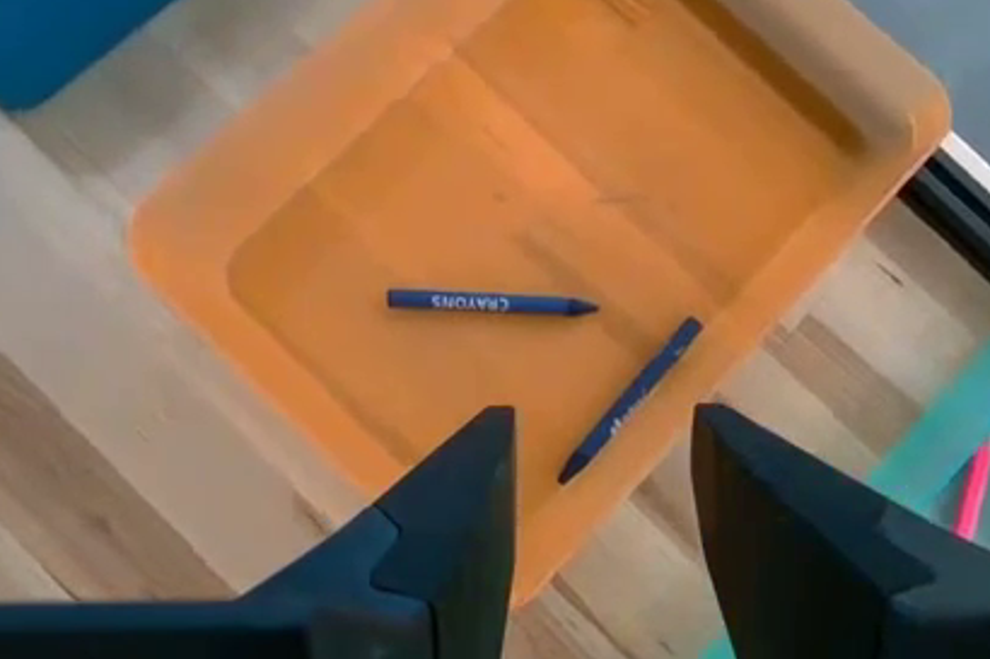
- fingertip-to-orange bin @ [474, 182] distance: 24.8 cm
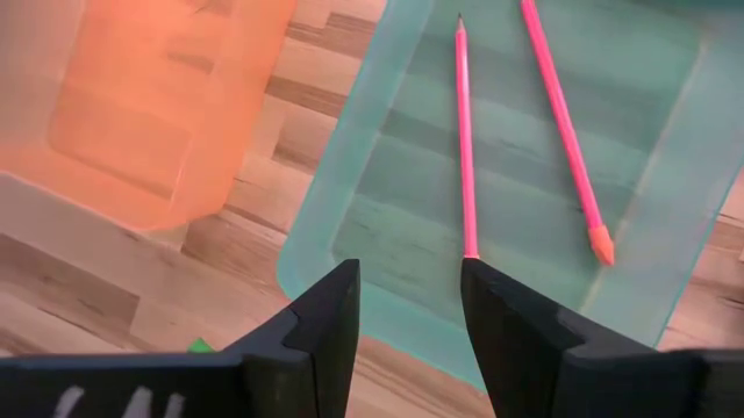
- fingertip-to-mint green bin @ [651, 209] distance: 20.7 cm
